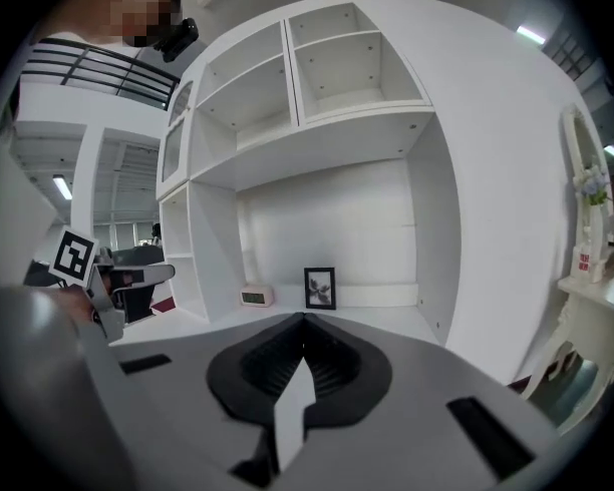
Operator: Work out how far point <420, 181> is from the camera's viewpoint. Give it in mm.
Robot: 341 mm
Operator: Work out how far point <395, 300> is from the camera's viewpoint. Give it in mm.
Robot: 456 mm
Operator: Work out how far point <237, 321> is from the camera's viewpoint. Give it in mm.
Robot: 470 mm
